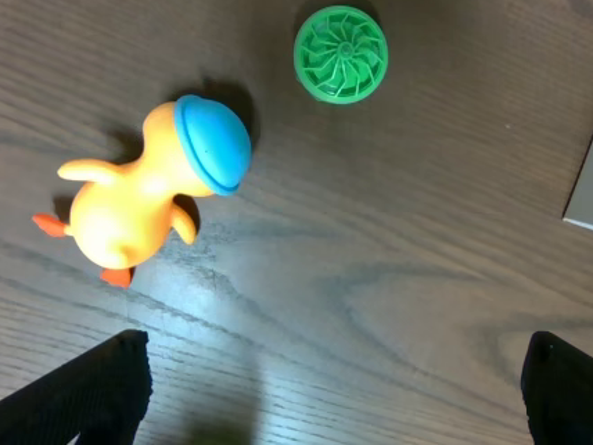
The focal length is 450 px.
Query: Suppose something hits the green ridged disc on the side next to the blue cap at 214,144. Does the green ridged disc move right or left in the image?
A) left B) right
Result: B) right
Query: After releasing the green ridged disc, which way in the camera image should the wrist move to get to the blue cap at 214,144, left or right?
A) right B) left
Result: B) left
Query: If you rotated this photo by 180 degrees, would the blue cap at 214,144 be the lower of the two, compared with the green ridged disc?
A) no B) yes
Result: A) no
